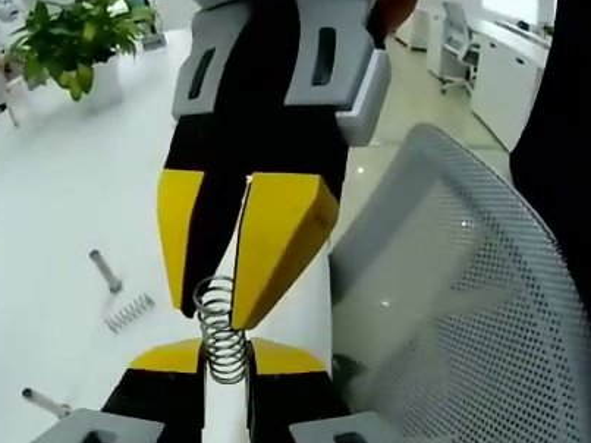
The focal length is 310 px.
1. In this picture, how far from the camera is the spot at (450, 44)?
2487 mm.
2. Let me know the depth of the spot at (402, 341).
268 mm.
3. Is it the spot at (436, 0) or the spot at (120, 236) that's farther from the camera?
The spot at (436, 0).
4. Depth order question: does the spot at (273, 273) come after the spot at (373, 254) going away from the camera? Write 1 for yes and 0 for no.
0
